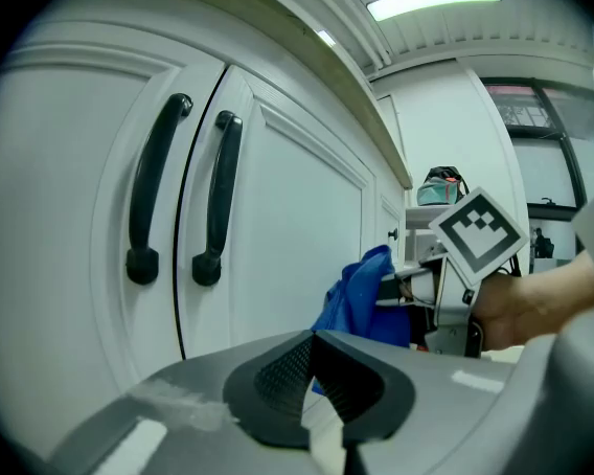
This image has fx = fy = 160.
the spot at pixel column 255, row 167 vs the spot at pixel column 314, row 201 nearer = The spot at pixel column 255, row 167.
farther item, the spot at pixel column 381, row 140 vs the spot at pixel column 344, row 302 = The spot at pixel column 381, row 140.
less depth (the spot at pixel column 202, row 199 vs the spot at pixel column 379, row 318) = The spot at pixel column 202, row 199.
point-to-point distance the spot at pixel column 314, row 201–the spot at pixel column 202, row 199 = 11.3 cm.
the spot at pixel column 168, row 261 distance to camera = 7.9 cm.
